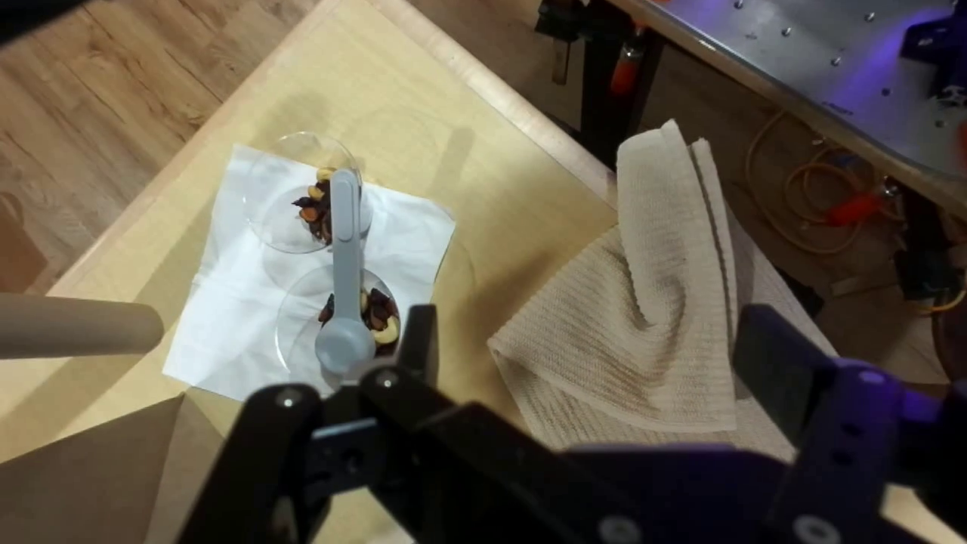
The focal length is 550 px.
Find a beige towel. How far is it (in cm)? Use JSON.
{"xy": [613, 348], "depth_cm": 39.2}
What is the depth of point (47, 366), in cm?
47.9
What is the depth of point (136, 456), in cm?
38.4
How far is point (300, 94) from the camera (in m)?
0.478
